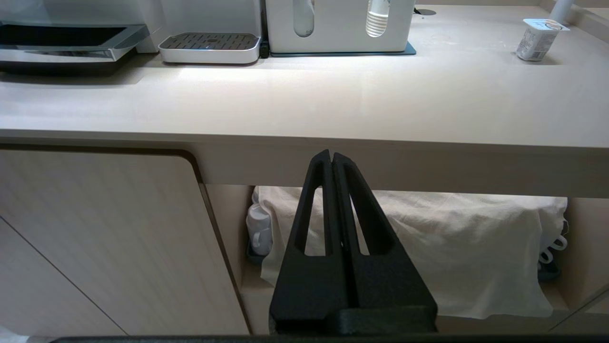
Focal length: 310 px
Distance of the table at (305, 109) from the lens (millimeters)? No need to be exact.
Answer:
about 465 mm
What is the distance between the camera and the surface at (388, 97) (millimeters)? No need to be exact.
Answer:
about 492 mm
What's the range from the camera to the surface at (593, 163) (millimeters)? No need to be exact.
Answer:
about 417 mm
Depth reading at the surface at (65, 237) (millimeters)? No need to be exact.
Answer:
about 611 mm
Please verify whether the lens is less than 500 mm from the white cloth at (456, 247). Write 1 for yes and 0 for no.
Answer:
0
